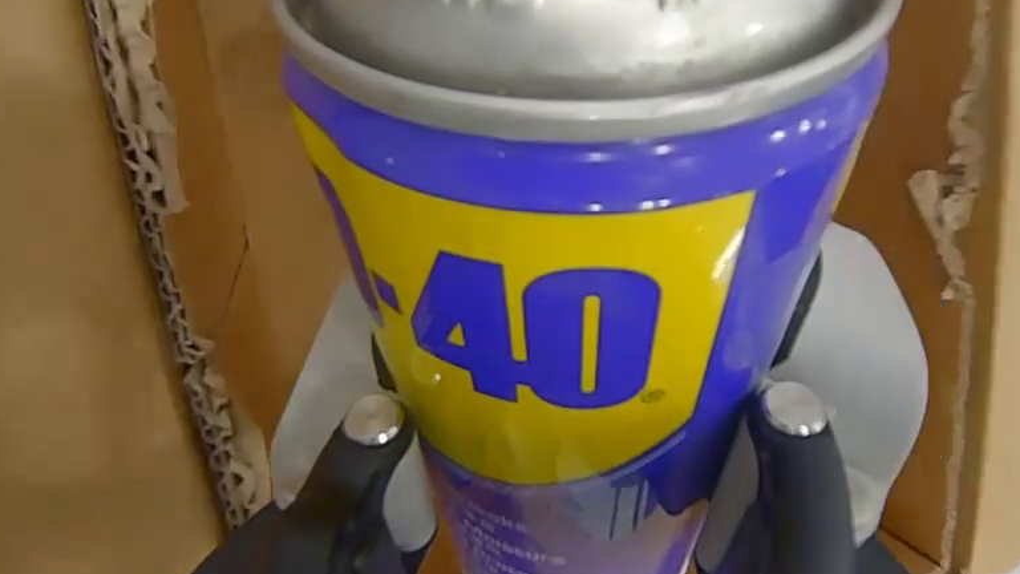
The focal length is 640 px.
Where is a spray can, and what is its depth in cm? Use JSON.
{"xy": [587, 59], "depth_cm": 5.4}
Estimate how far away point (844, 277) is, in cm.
9.6
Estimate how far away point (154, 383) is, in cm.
12.0
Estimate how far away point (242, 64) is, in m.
0.246
